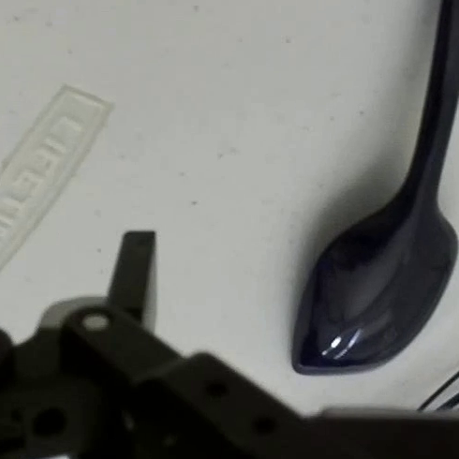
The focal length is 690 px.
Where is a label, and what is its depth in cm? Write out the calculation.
Pixel: (22, 193)
Opposite edges: (1, 172), (50, 206)
Size in the image = √((50 - 1)² + (206 - 172)²) = 60 px
True size ≈ 1.8 cm
Depth = focal length · true size / size in the image = 690 · 1.8 / 60 = 20.7 cm
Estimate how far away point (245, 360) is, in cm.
26.2
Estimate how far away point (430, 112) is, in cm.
21.3
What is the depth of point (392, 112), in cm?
22.7
